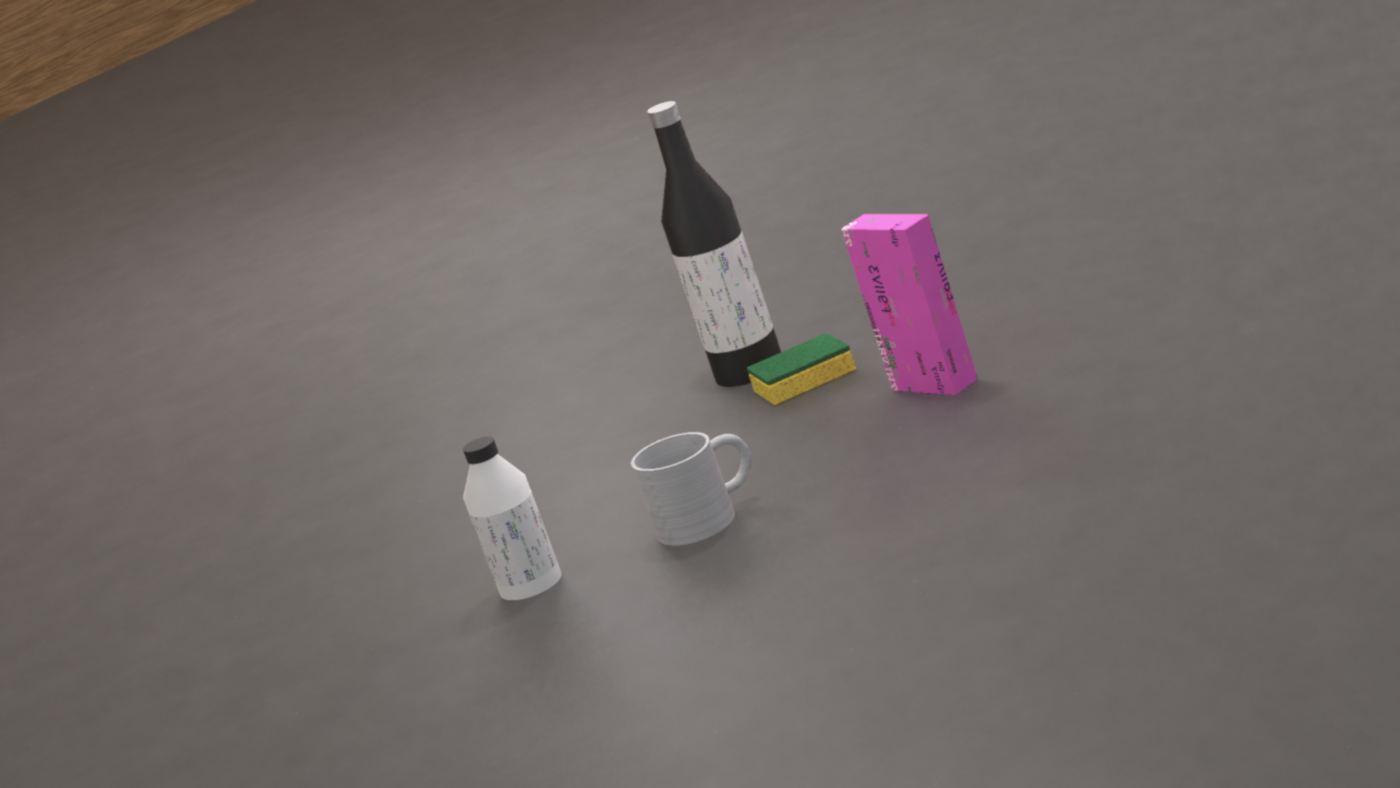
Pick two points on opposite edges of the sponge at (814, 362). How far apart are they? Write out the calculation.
True size ≈ 10.6 cm
Edge pixels: (754, 389), (849, 347)
Size in the image = sqrt((849 - 754)^2 + (389 - 347)^2) = 104 px
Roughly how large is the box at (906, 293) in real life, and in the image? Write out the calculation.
True size ≈ 18.4 cm
Edge pixels: (882, 214), (937, 393)
Size in the image = sqrt((937 - 882)^2 + (393 - 214)^2) = 187 px
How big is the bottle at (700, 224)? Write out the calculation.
True size ≈ 28.8 cm
Edge pixels: (660, 104), (748, 366)
Size in the image = sqrt((748 - 660)^2 + (366 - 104)^2) = 276 px
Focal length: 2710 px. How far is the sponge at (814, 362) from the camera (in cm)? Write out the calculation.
Distance from the camera = focal length * true size / size in the image = 2710 * 10.6 / 104 = 276.2 cm
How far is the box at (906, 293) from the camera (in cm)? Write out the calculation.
Distance from the camera = focal length * true size / size in the image = 2710 * 18.4 / 187 = 266.7 cm
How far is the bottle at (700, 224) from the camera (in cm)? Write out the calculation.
Distance from the camera = focal length * true size / size in the image = 2710 * 28.8 / 276 = 282.8 cm
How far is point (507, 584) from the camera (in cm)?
249.1
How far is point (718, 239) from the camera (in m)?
2.77
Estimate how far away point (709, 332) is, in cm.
281.6
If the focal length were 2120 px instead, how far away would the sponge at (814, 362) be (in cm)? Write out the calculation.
Distance from the camera = focal length * true size / size in the image = 2120 * 10.6 / 104 = 216.1 cm
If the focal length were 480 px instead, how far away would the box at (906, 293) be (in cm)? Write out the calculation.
Distance from the camera = focal length * true size / size in the image = 480 * 18.4 / 187 = 47.2 cm
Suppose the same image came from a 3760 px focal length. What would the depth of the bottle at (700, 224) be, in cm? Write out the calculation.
Distance from the camera = focal length * true size / size in the image = 3760 * 28.8 / 276 = 392.3 cm
